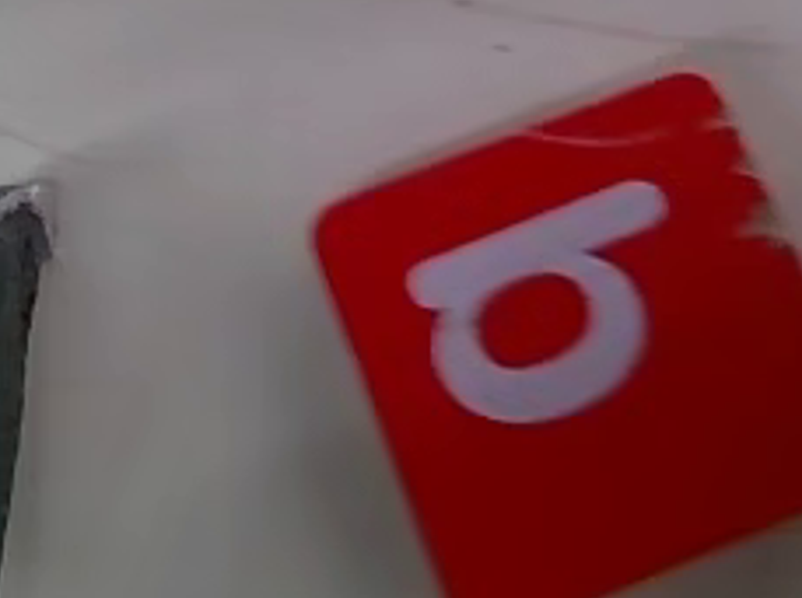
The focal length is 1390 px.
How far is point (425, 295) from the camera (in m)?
0.096
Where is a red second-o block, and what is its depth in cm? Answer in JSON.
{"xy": [614, 389], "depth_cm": 9.3}
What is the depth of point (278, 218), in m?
0.104
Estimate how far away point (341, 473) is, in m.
0.099
